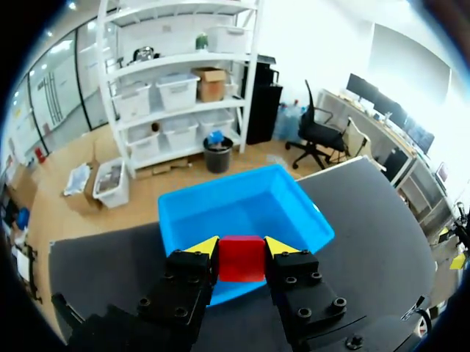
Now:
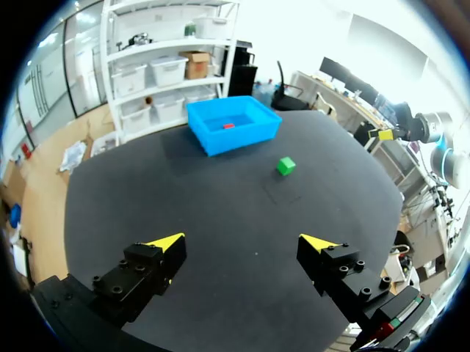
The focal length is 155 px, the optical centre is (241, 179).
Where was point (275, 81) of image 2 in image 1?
[301, 103]
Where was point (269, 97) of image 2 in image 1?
[296, 122]
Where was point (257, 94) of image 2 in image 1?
[281, 118]
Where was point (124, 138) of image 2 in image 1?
[131, 165]
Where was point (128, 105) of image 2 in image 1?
[136, 128]
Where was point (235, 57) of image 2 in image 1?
[256, 75]
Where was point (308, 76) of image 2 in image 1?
[335, 96]
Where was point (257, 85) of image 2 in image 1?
[282, 107]
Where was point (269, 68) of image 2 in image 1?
[295, 87]
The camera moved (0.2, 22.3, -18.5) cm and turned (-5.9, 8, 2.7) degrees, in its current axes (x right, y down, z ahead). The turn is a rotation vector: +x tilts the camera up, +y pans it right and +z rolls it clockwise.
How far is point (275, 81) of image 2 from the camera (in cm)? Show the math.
Match in image 1: (301, 103)
Lens distortion: too large to triangulate
Depth by eye ≈ 210.6 cm
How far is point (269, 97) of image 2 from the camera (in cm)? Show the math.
Match in image 1: (296, 122)
Lens distortion: too large to triangulate
Depth by eye ≈ 185.4 cm
